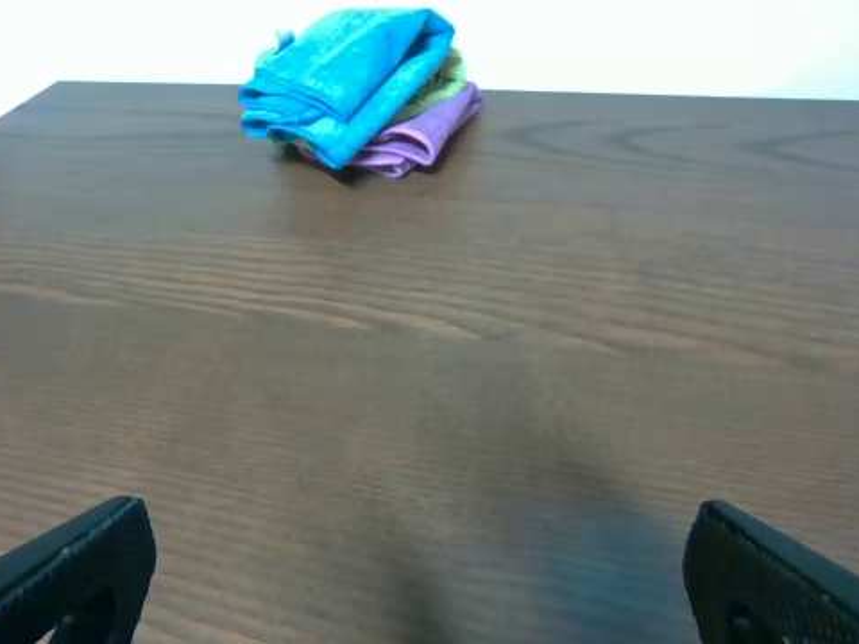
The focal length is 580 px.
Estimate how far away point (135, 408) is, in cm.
30.1
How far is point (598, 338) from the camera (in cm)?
32.2
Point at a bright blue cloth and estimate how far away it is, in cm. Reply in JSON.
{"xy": [324, 95], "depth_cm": 39.1}
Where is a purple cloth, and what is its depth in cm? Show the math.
Position in the image: (407, 144)
Opposite edges: (411, 121), (433, 161)
Size in pixels = √((433 − 411)² + (161 − 121)²) = 46 px
Physical size ≈ 3.5 cm
Depth = focal length × physical size / size in pixels = 580 × 3.5 / 46 = 44.1 cm
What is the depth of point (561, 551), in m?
0.235
